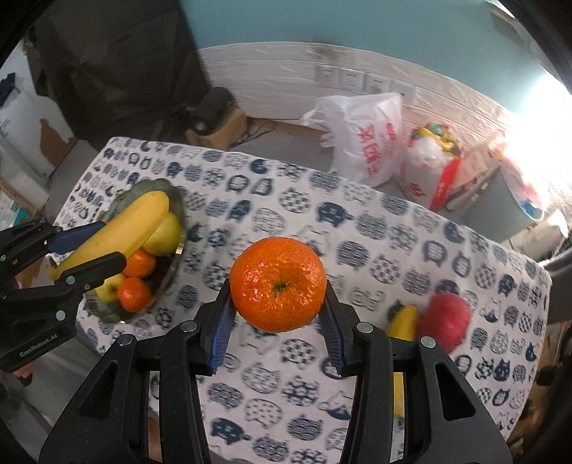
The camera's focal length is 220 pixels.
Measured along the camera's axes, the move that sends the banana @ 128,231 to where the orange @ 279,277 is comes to 115mm right, 19mm down and 53mm back.
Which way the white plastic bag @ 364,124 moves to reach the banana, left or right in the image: left.
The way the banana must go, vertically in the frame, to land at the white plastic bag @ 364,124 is up.
